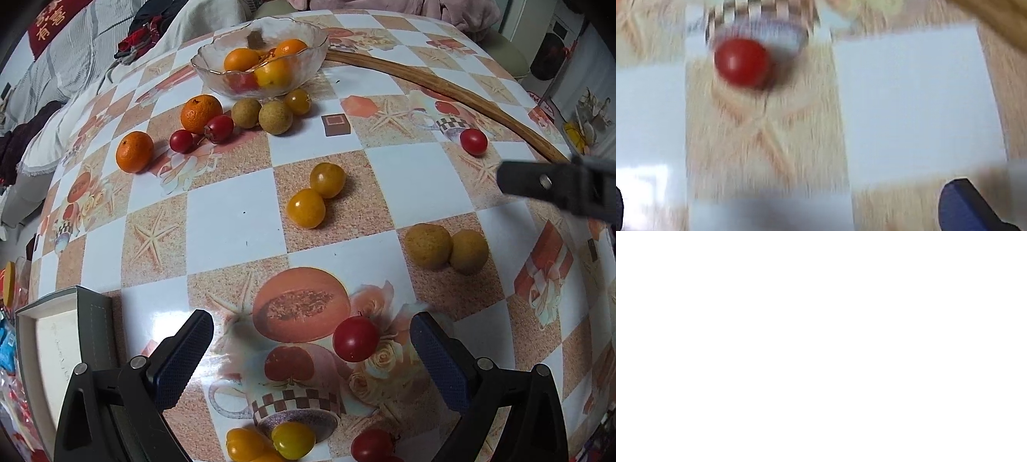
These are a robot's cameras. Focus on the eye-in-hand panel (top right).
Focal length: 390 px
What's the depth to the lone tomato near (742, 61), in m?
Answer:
Roughly 0.148 m.
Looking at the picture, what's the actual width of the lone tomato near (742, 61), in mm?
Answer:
Close to 24 mm.
